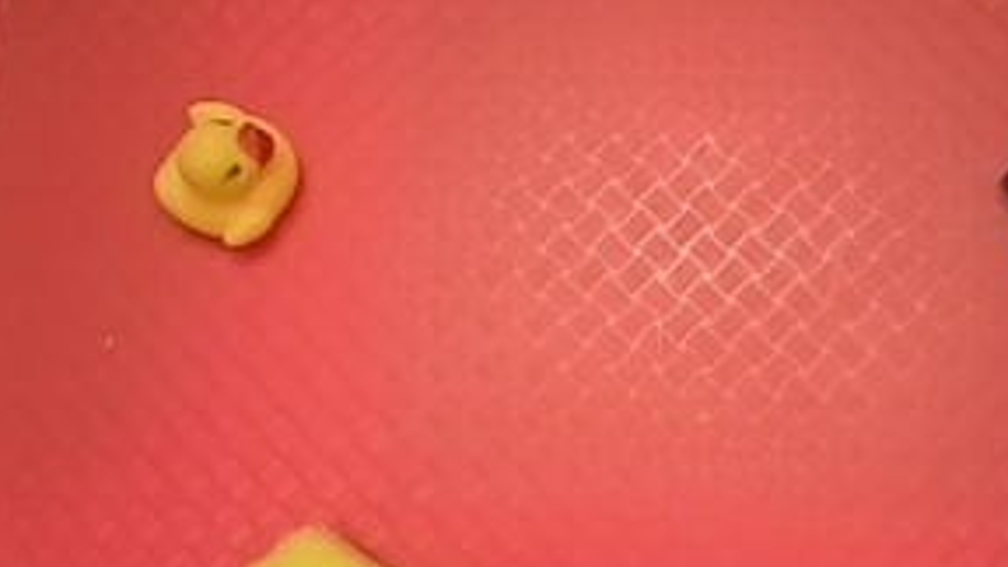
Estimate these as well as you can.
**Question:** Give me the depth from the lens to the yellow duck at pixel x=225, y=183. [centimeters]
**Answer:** 27.2 cm

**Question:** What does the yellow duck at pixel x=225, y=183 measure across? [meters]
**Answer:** 0.029 m

